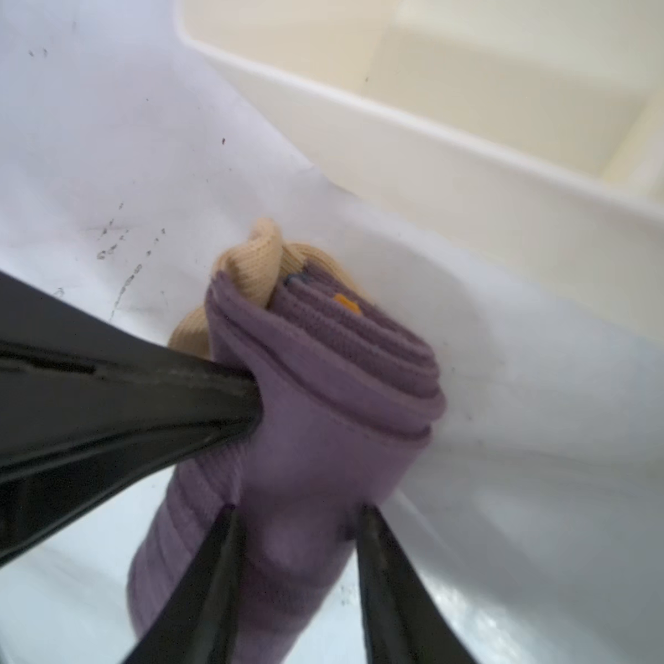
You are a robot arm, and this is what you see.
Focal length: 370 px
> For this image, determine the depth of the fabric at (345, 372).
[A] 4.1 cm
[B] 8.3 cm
B
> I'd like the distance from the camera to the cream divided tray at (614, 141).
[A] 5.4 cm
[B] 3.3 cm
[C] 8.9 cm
C
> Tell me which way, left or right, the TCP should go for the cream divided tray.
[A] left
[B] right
B
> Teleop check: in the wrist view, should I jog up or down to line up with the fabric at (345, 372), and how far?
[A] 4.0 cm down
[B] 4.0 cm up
B
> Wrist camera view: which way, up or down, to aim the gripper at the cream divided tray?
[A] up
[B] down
A
